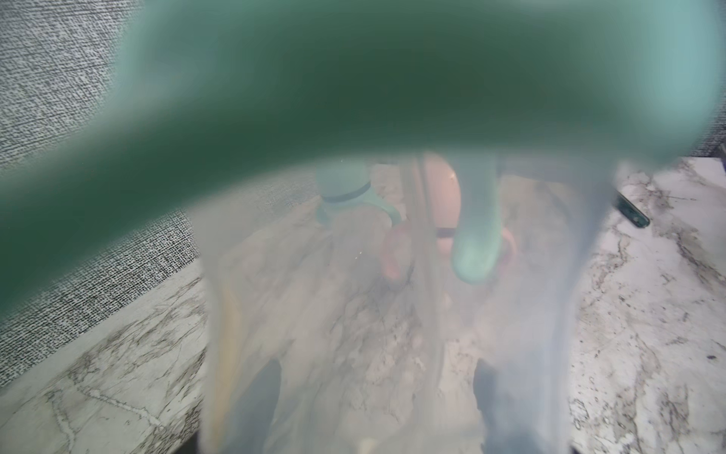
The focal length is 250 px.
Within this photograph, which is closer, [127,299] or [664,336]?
[664,336]

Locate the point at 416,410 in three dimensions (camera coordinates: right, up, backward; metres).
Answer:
(0.036, -0.133, -0.200)

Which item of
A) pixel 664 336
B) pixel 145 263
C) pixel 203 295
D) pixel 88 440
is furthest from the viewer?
pixel 145 263

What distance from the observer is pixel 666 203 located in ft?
1.088

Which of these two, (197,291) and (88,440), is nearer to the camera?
(88,440)

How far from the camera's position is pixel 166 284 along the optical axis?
0.414 meters

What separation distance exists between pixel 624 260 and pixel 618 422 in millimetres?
173

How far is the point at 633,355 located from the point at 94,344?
1.995 feet

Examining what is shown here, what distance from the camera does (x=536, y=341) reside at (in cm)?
23.6

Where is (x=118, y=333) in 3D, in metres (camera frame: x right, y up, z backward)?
(-0.351, -0.132, -0.350)

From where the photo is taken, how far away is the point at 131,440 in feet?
0.777

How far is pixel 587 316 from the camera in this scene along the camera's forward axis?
241mm

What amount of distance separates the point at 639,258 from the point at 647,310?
7.2 centimetres

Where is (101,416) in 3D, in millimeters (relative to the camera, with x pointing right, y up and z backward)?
(-277, -178, -260)

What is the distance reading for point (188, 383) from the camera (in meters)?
0.269

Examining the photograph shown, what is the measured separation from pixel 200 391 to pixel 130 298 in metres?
0.263

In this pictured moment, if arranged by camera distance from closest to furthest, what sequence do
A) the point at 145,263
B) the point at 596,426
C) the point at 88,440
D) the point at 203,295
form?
1. the point at 596,426
2. the point at 88,440
3. the point at 203,295
4. the point at 145,263

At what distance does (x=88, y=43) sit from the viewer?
362 mm

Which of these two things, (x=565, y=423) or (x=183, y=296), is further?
(x=183, y=296)

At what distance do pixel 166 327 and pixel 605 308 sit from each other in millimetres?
511

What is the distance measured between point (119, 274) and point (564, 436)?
2.019 feet

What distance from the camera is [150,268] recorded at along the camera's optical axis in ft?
1.475

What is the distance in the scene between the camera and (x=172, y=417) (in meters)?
0.245
